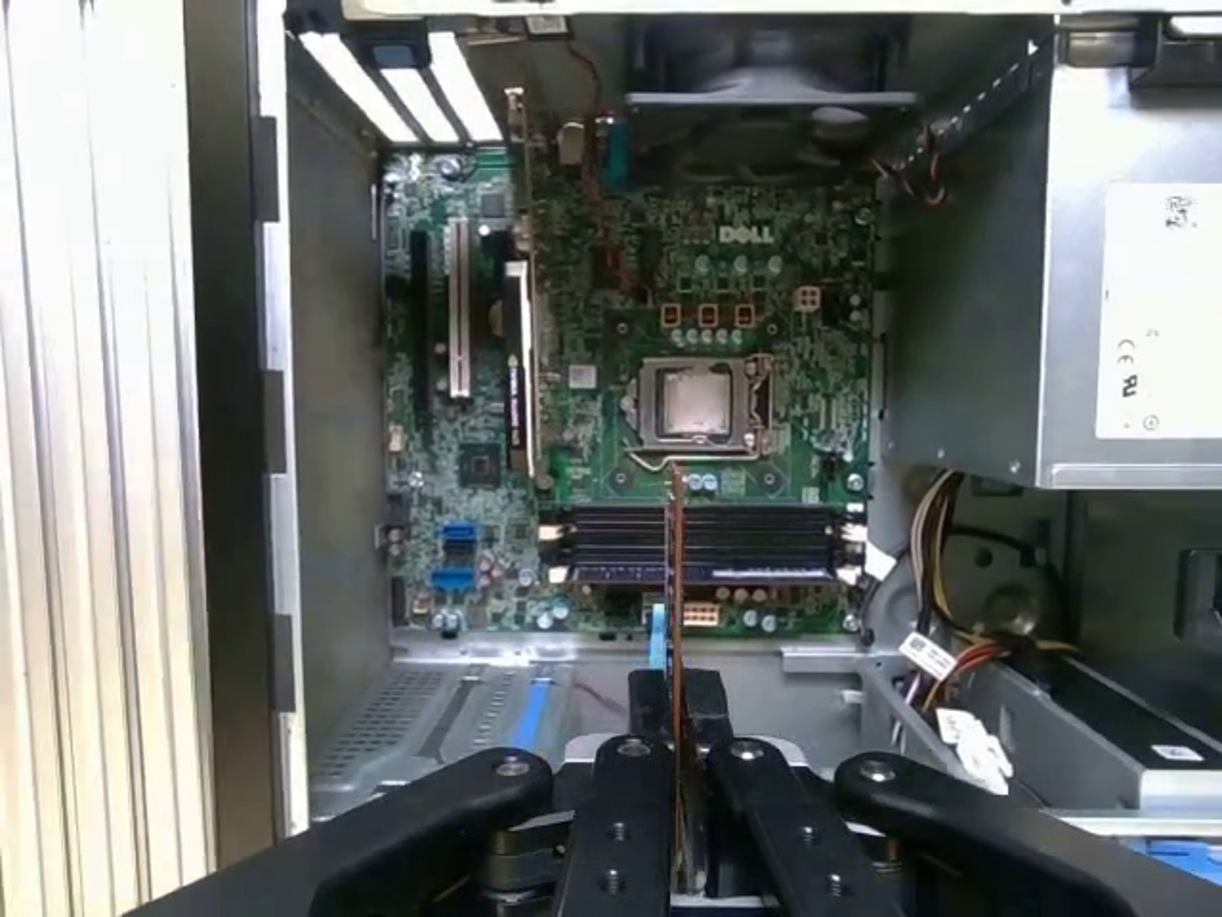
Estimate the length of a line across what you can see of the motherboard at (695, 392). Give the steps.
Real size ≈ 24.4 cm
Edge pixels: (385, 389), (869, 395)
Apparent size = sqrt((869 - 385)^2 + (395 - 389)^2) = 484 px
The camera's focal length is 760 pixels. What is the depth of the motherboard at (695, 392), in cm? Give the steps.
Distance from the camera = focal length * real size / apparent size = 760 * 24.4 / 484 = 38.3 cm
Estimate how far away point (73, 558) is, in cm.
41.0
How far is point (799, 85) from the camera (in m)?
0.232
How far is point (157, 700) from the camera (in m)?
0.415
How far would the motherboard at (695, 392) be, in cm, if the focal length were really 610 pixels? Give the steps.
Distance from the camera = focal length * real size / apparent size = 610 * 24.4 / 484 = 30.8 cm
